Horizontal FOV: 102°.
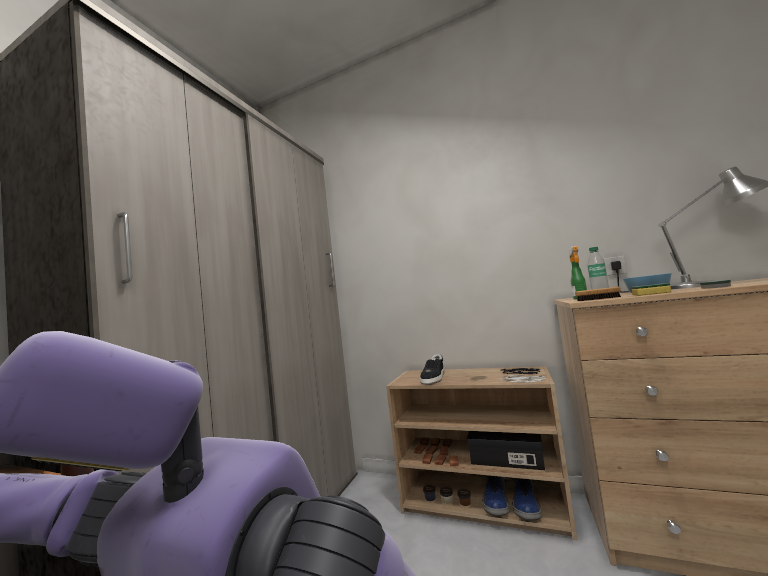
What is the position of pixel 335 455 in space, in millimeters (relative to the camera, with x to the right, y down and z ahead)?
(-274, 945, 1742)

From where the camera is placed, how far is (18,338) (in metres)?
0.99

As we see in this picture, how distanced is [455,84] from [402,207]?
0.74 m

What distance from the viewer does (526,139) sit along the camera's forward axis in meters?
1.62

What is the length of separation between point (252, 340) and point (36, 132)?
37.41 inches

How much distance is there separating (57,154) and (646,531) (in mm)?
2231

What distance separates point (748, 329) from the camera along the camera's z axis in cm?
96.4

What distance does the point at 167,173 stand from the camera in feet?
3.54

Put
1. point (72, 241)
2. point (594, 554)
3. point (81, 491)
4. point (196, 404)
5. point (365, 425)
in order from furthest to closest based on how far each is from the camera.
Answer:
1. point (365, 425)
2. point (594, 554)
3. point (72, 241)
4. point (81, 491)
5. point (196, 404)

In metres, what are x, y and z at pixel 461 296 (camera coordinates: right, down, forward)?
(0.437, 0.048, 1.739)

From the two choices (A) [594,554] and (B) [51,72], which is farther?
(A) [594,554]

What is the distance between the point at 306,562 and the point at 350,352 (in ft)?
5.76

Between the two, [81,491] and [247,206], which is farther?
[247,206]

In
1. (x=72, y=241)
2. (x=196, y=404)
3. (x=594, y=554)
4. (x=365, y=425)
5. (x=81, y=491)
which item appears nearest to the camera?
(x=196, y=404)

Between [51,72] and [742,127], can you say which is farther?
[742,127]

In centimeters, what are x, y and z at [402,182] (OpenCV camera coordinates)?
(11.3, -64.2, 187.8)

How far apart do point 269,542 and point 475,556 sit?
132.0 centimetres

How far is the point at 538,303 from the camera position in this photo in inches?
62.68

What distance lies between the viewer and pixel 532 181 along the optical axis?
5.274ft

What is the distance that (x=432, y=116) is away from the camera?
1.81 meters

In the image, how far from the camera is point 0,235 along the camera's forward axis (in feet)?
3.42

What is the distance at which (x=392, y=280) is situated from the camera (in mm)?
1897

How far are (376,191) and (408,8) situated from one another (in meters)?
0.96
